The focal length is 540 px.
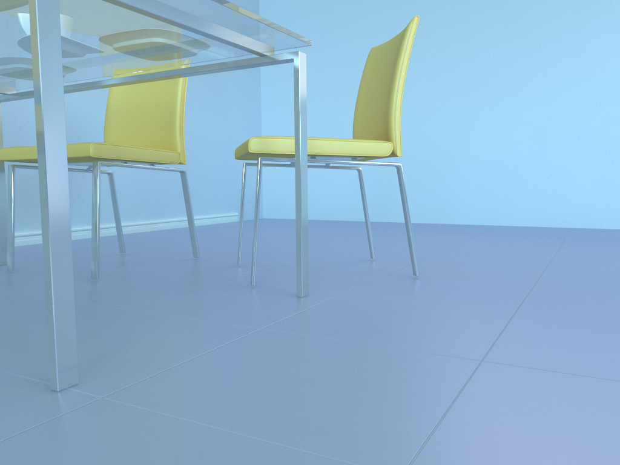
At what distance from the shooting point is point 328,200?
377cm

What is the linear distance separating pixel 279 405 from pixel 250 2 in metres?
3.73

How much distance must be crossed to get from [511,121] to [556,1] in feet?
2.17

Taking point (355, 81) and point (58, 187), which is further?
point (355, 81)

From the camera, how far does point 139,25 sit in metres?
1.07

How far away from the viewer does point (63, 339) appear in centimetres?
69

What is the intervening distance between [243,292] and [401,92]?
667 mm

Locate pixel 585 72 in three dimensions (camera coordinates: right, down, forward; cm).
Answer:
(147, -85, 286)

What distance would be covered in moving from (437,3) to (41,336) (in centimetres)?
305

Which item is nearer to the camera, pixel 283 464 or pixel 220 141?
pixel 283 464

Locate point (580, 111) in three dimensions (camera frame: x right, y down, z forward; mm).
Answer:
(1460, -651, 2893)

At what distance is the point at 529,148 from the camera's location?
3.05 metres

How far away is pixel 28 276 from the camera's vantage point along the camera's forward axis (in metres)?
1.57

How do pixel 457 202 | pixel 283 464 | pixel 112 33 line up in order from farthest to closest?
pixel 457 202 → pixel 112 33 → pixel 283 464

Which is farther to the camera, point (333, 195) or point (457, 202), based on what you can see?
point (333, 195)

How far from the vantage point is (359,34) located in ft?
11.6

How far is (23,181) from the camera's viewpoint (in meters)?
2.40

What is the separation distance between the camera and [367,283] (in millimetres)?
1399

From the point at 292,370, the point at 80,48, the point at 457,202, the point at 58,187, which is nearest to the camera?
the point at 58,187

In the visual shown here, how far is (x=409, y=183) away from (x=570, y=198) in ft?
3.08

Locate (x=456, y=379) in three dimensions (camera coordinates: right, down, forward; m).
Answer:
(0.19, 0.20, 0.72)

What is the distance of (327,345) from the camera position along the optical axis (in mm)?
871

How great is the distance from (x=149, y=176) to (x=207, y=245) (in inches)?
37.7
